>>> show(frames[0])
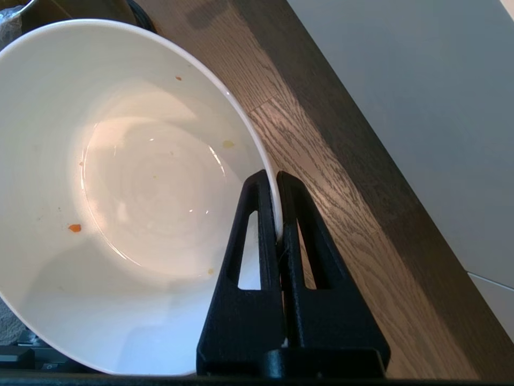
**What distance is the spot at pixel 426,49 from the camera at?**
around 13.2 in

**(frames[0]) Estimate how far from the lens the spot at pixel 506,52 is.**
around 10.4 in

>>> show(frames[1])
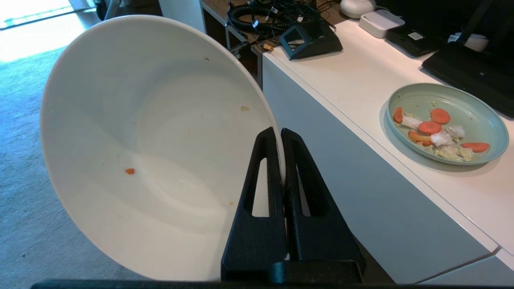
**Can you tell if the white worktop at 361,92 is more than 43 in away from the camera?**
no

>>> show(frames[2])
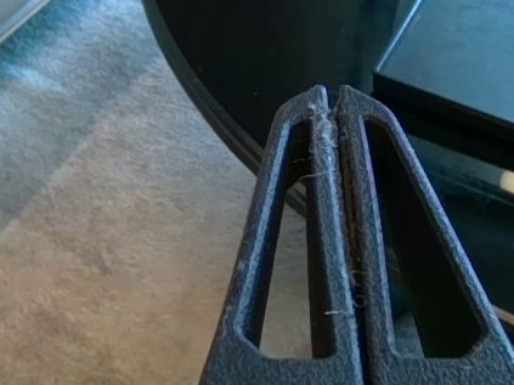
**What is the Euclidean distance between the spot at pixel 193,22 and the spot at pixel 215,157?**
around 20.5 in

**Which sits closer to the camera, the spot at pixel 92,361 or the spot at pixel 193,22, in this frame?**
the spot at pixel 193,22

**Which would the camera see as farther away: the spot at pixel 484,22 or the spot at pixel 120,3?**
the spot at pixel 120,3

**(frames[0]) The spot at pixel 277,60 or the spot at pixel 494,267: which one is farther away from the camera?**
the spot at pixel 277,60

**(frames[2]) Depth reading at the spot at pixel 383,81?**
around 21.1 in

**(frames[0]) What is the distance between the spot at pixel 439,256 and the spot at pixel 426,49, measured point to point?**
around 17.4 in

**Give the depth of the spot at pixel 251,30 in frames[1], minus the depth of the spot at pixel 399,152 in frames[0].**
7.4 in

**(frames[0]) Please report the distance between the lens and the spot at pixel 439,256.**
around 25.5 in

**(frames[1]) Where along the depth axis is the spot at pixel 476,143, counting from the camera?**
around 18.1 in

